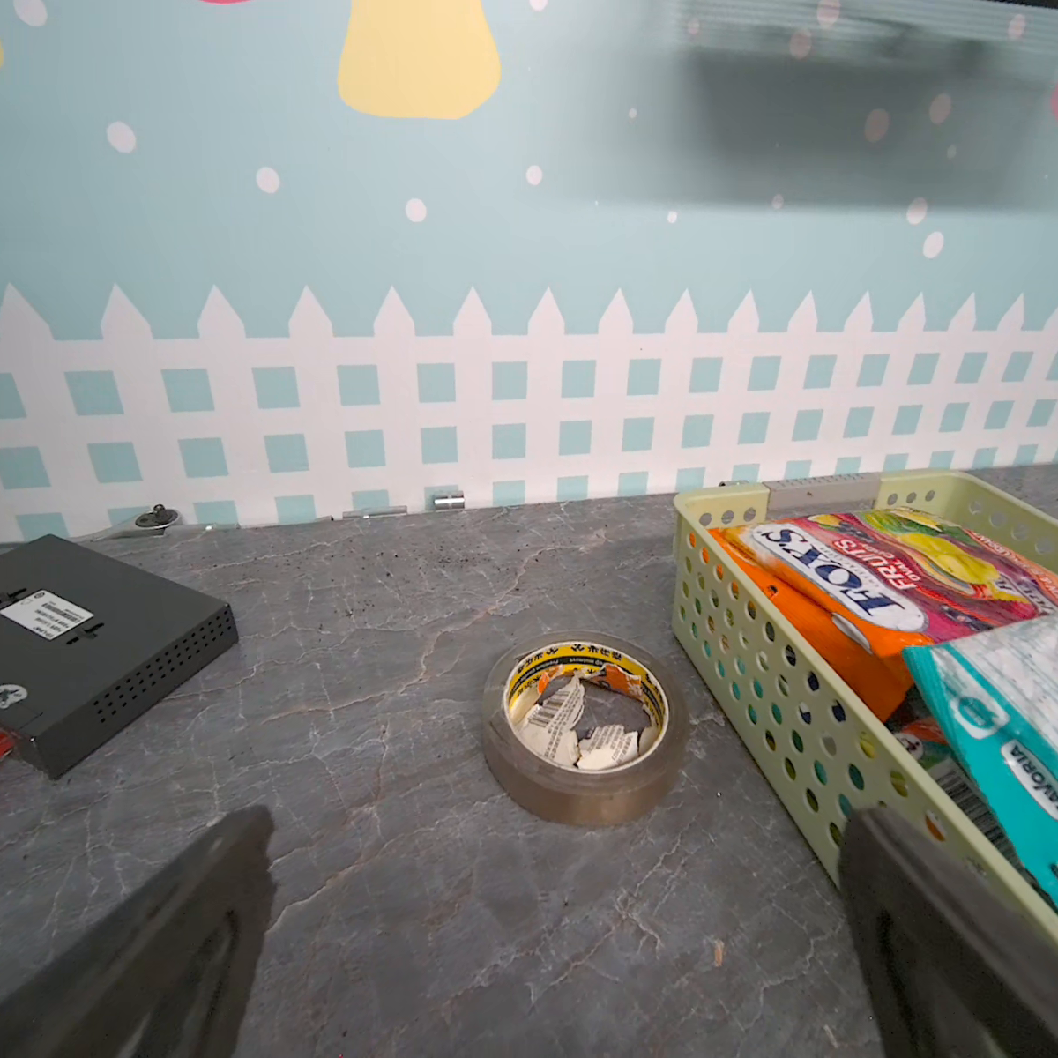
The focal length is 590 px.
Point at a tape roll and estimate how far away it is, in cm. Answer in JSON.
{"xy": [584, 799], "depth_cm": 24.6}
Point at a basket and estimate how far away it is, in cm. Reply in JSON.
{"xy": [837, 765], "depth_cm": 22.3}
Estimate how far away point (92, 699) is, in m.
0.27
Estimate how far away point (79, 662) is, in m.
0.29
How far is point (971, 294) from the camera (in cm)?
57.4
